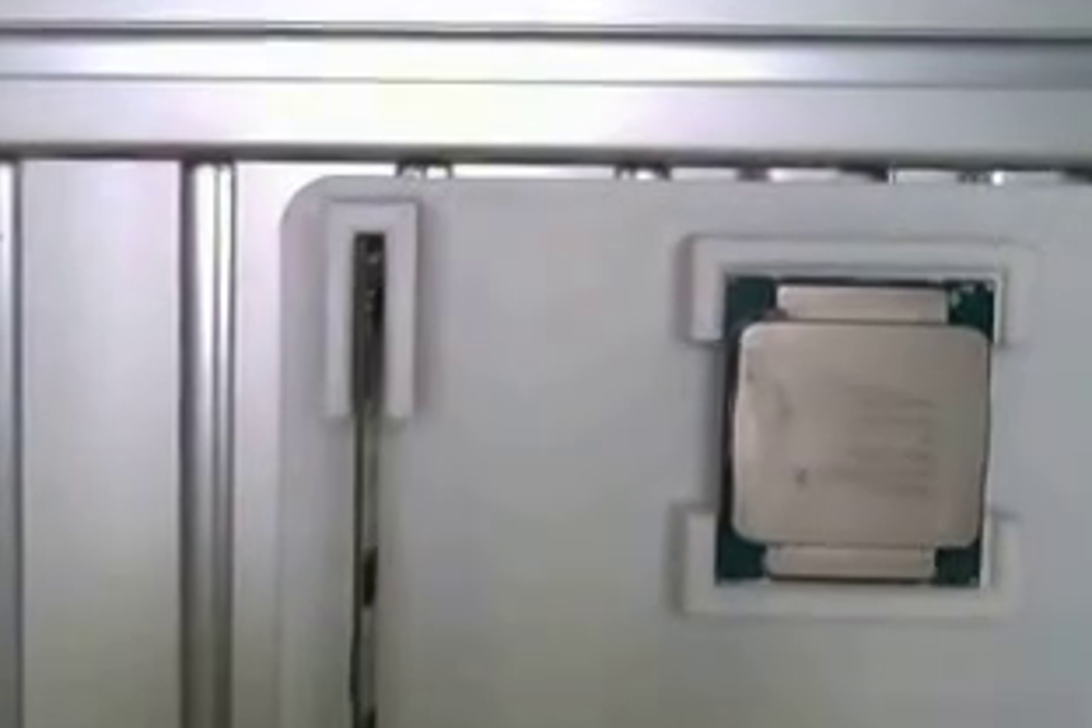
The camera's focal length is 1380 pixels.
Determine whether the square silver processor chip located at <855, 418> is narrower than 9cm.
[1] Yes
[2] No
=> 1
